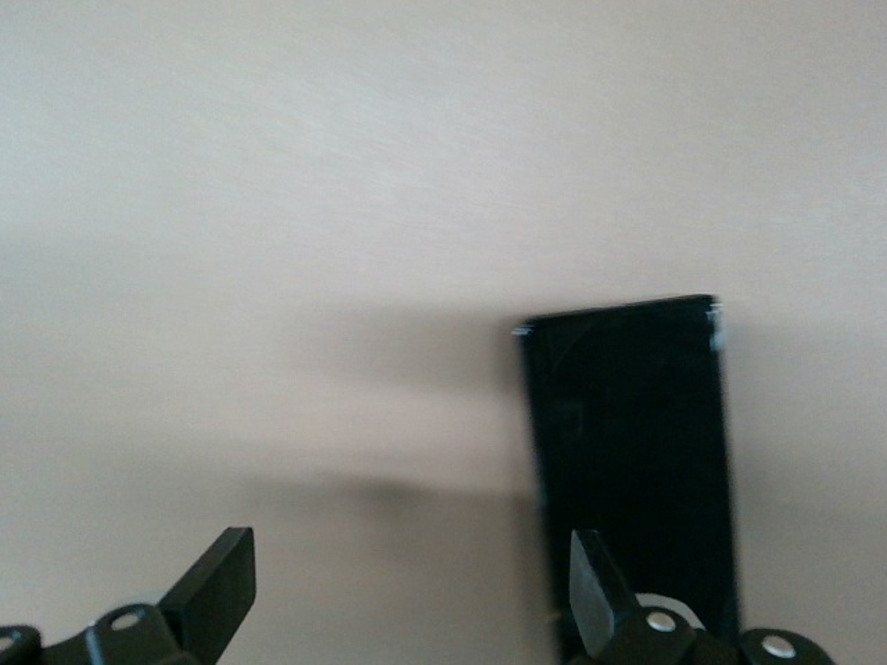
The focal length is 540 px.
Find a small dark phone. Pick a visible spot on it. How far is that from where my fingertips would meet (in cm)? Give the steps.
Where the fingertips would meet: pixel (414, 541), depth ≈ 16.4 cm
Small dark phone: pixel (624, 380), depth ≈ 17.9 cm
Forward = object depth − fingertip depth = 17.9 − 16.4 = 1.5 cm
Right of the fingertips ≈ 6.9 cm
Down from the fingertips ≈ -4.8 cm
Total distance = √(forward² + right² + down²) = √(1.5² + 6.9² + (-4.8)²) = 8.5 cm
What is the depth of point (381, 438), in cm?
21.0
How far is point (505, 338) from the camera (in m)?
0.200
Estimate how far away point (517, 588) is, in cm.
21.8
